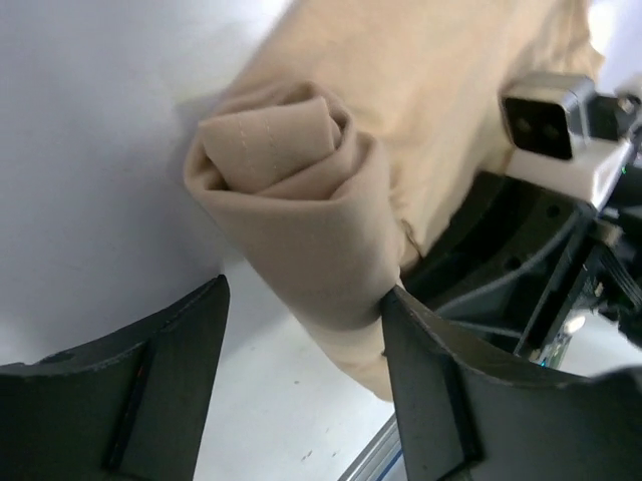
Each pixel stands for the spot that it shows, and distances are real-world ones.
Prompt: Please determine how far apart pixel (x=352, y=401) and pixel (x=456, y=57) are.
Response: A straight line from pixel (x=352, y=401) to pixel (x=456, y=57) would be 23.1 centimeters long.

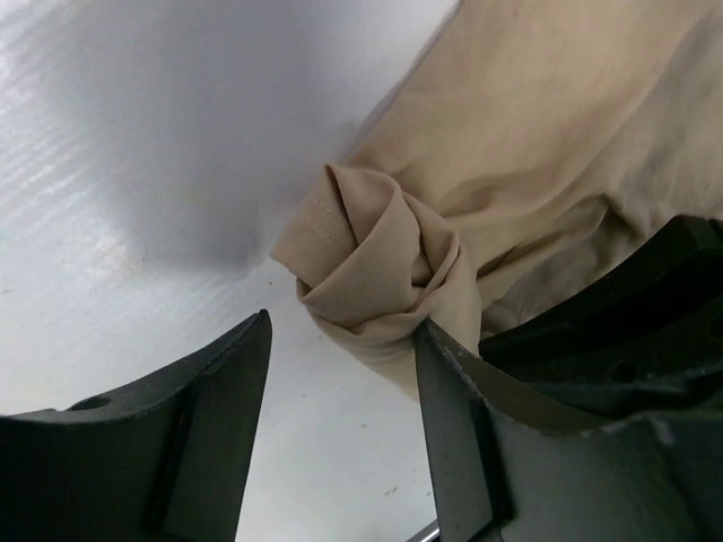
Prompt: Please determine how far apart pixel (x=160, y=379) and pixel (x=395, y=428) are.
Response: A straight line from pixel (x=160, y=379) to pixel (x=395, y=428) would be 20.1 centimeters long.

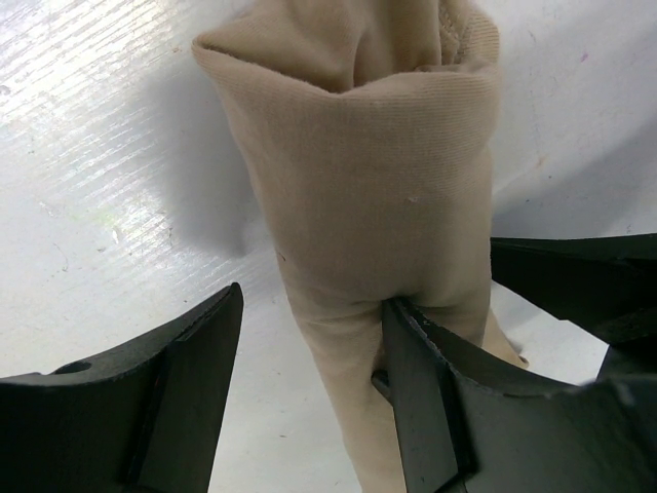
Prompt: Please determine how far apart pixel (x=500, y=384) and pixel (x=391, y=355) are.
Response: A straight line from pixel (x=500, y=384) to pixel (x=391, y=355) would be 6.5 centimeters long.

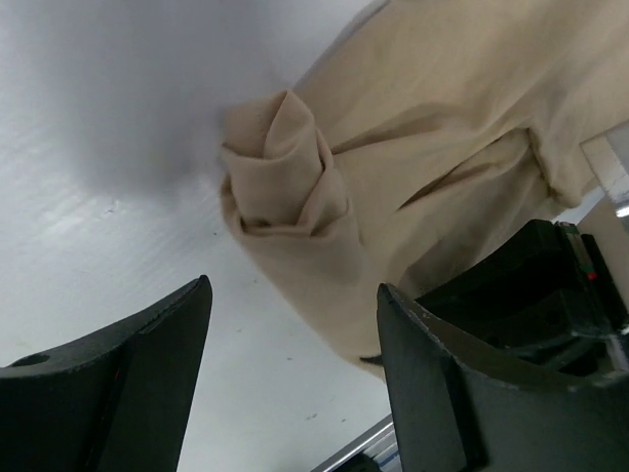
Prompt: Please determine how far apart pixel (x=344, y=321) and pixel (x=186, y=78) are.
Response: A straight line from pixel (x=344, y=321) to pixel (x=186, y=78) would be 14.9 centimeters long.

